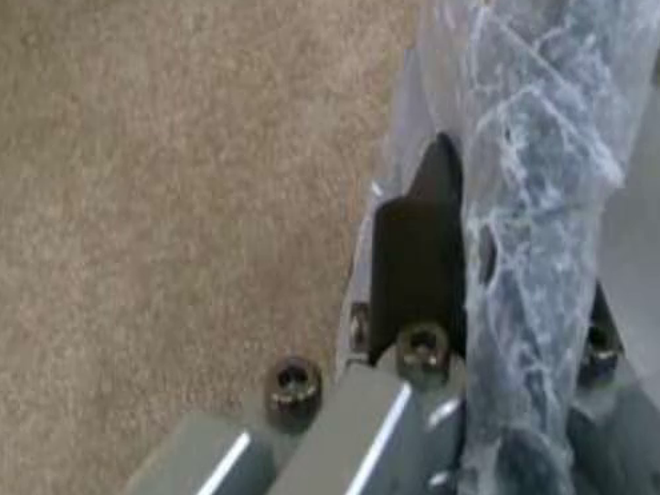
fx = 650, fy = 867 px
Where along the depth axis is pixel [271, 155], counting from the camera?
Somewhere near 45.2 cm.
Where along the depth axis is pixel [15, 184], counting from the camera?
Somewhere near 46.0 cm.
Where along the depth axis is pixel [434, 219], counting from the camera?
Somewhere near 12.2 cm.
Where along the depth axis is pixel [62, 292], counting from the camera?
Somewhere near 42.9 cm.
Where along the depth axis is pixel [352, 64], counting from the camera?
Somewhere near 47.2 cm.
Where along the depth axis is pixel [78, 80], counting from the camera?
Somewhere near 48.8 cm.
